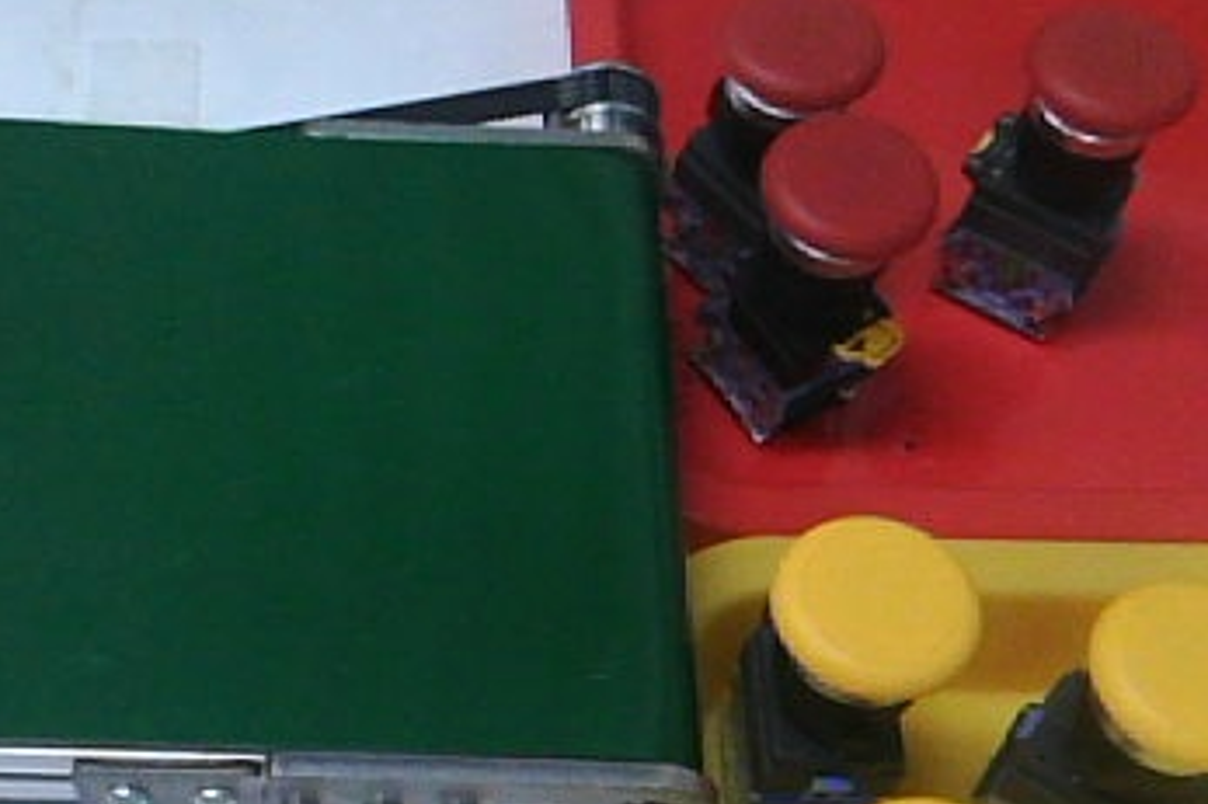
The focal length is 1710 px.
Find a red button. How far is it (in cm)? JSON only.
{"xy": [805, 50], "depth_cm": 38.4}
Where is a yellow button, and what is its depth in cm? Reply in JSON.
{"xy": [1202, 683], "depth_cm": 30.4}
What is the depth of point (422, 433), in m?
0.336
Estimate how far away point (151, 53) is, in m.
0.484
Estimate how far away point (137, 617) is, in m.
0.311
